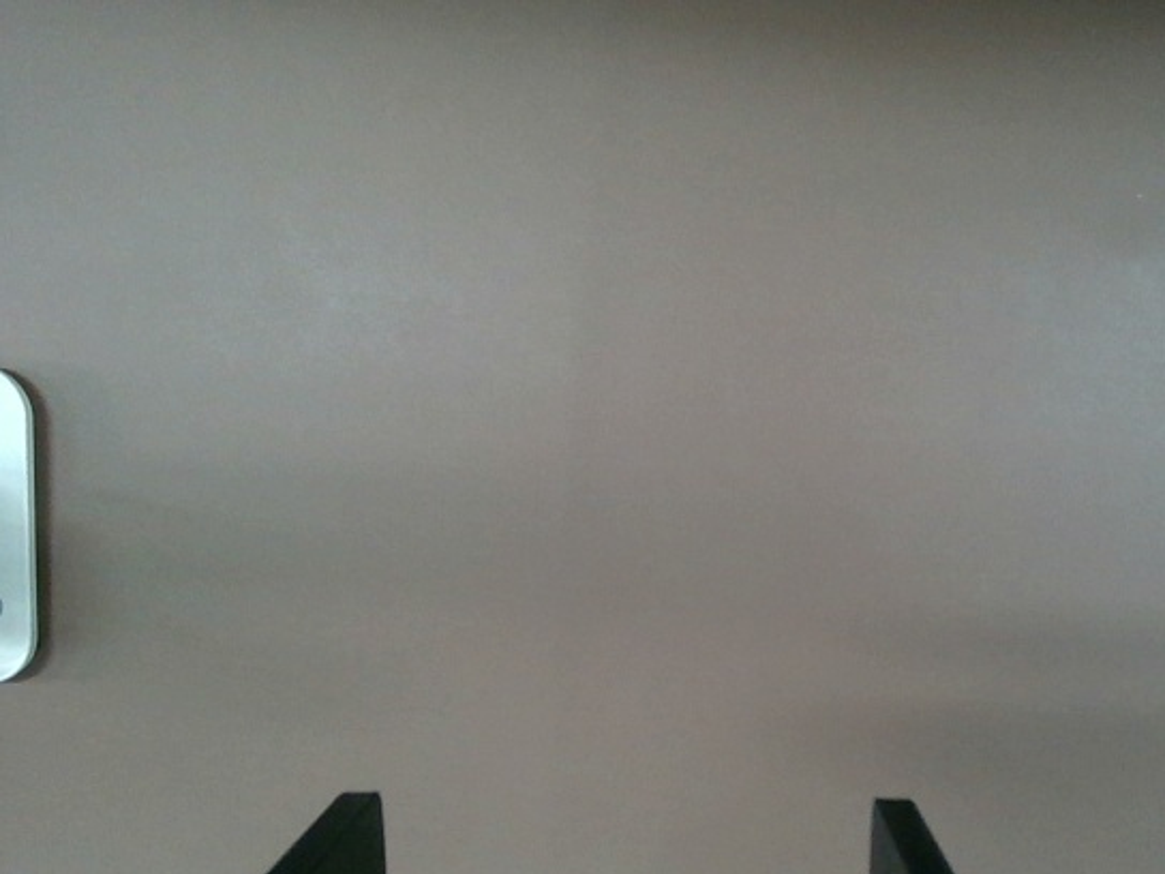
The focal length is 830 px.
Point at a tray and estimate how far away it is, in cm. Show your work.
Pixel: (13, 525)
Edge pixels: (19, 384), (19, 673)
Size in pixels = 673 - 384 = 289 px
Real size ≈ 20.0 cm
Depth = focal length * real size / size in pixels = 830 * 20.0 / 289 = 57.4 cm
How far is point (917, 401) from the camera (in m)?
0.553
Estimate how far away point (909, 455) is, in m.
0.557
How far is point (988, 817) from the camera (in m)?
0.587
